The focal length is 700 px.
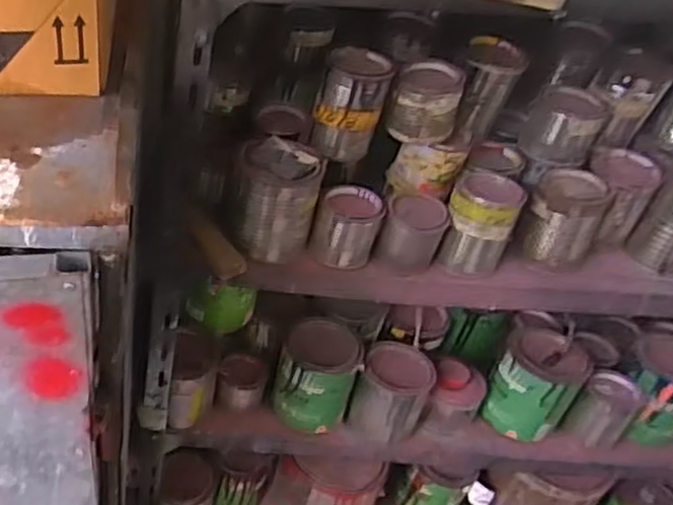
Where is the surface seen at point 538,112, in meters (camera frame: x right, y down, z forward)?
(0.230, -0.169, 0.969)

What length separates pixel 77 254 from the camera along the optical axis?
482mm

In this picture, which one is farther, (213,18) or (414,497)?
(414,497)

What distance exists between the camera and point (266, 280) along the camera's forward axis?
853mm

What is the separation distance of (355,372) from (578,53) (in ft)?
1.616

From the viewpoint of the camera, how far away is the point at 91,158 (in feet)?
1.686

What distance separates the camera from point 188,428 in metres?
0.992

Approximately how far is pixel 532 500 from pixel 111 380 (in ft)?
2.999

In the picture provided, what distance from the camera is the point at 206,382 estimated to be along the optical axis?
3.182 ft

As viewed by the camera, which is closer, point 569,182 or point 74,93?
point 74,93

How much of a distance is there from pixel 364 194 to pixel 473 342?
1.369ft

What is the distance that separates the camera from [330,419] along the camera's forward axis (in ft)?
3.427

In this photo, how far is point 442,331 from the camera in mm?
1168

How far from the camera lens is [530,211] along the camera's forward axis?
0.931m

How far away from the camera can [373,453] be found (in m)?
1.083

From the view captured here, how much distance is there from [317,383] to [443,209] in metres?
0.293

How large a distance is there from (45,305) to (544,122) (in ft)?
2.261

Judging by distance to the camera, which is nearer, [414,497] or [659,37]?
[659,37]

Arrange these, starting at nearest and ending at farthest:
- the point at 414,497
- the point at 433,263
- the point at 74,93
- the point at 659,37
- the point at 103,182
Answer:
the point at 103,182, the point at 74,93, the point at 433,263, the point at 659,37, the point at 414,497

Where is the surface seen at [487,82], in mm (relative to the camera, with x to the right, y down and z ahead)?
(166, -202, 937)

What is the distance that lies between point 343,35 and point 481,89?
0.614 feet

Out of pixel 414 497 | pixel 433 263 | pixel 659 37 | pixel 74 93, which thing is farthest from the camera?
pixel 414 497

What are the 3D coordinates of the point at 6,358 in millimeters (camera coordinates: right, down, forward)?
(-248, 80, 488)
